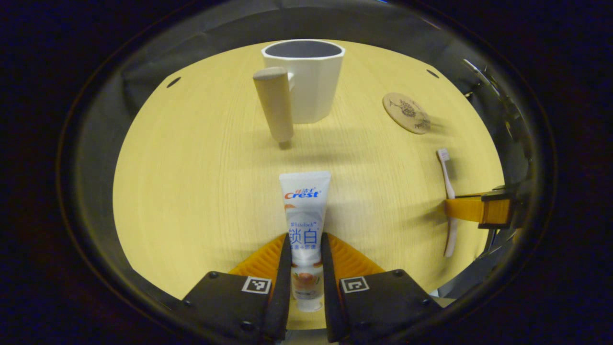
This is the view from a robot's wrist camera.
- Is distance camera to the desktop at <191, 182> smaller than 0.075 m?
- nope
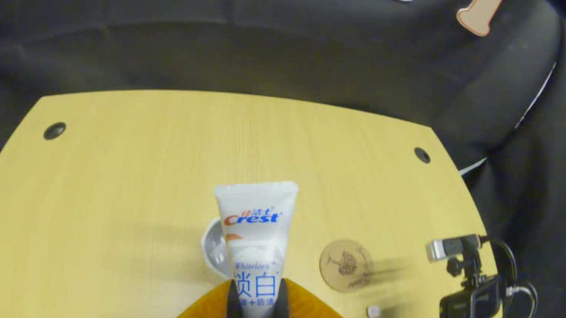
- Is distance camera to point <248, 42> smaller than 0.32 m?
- nope
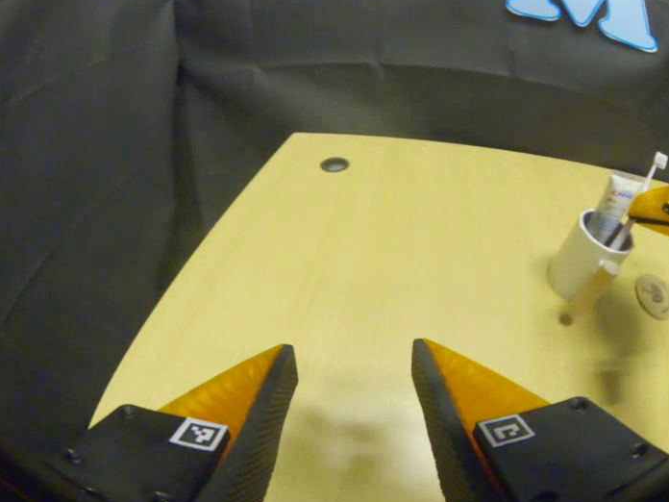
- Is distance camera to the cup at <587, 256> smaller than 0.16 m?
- nope
